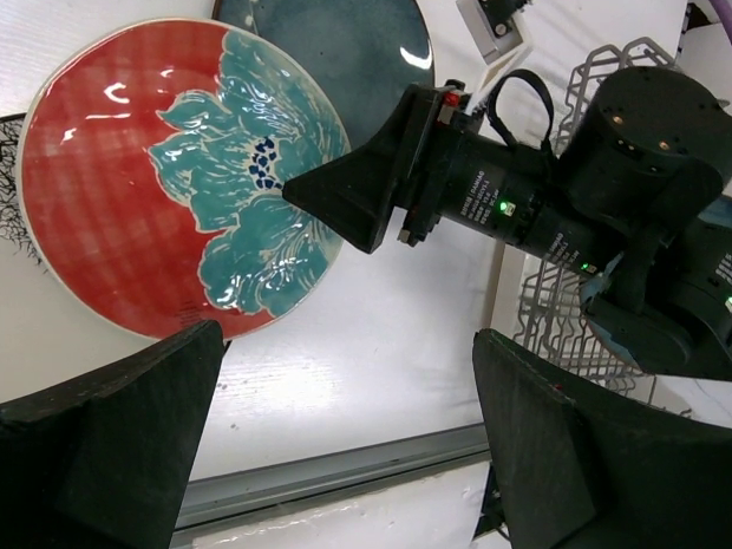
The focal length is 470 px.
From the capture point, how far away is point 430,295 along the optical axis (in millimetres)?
520

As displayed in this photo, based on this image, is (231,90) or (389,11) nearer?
(231,90)

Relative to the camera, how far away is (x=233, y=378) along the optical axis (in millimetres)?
395

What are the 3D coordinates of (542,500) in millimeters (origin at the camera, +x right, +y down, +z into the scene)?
(35, 44, 90)

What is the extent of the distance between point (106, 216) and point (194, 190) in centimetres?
5.8

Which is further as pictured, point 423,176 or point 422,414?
point 422,414

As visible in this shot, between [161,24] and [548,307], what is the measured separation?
49.3 cm

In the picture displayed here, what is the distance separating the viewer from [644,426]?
0.068 m

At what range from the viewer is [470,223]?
29.4 centimetres

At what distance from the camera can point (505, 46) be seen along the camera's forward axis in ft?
0.862

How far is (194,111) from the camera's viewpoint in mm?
307

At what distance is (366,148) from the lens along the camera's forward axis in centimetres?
27.6

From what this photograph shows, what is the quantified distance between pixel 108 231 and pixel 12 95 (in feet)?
0.311

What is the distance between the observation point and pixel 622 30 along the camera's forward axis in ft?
2.174

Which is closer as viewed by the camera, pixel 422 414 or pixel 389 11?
pixel 389 11

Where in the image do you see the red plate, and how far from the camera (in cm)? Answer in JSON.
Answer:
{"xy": [162, 171], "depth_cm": 30.9}

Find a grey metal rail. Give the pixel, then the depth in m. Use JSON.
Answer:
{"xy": [328, 472], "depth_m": 0.479}

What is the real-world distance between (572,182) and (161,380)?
21.9 cm

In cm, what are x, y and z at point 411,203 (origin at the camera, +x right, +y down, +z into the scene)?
(2.8, -4.4, 28.8)
